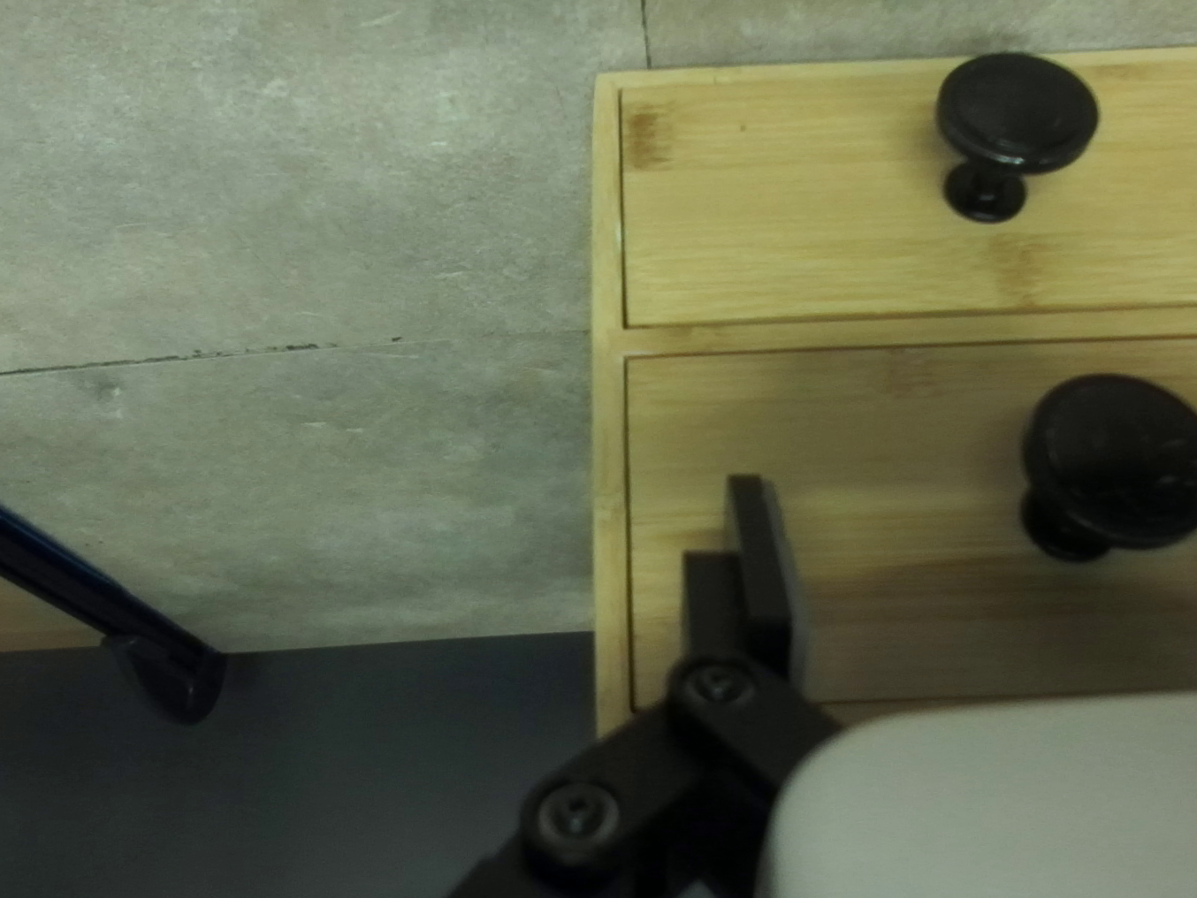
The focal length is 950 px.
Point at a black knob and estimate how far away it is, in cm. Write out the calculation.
Location: (1016, 104)
Edge pixels: (951, 72), (1043, 172)
Span in the image = √((1043 - 951)² + (172 - 72)²) = 136 px
Real span ≈ 2.9 cm
Depth = focal length × real span / span in the image = 950 × 2.9 / 136 = 20.3 cm
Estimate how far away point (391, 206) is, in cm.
27.0
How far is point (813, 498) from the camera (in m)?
0.174
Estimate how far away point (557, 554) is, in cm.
49.0
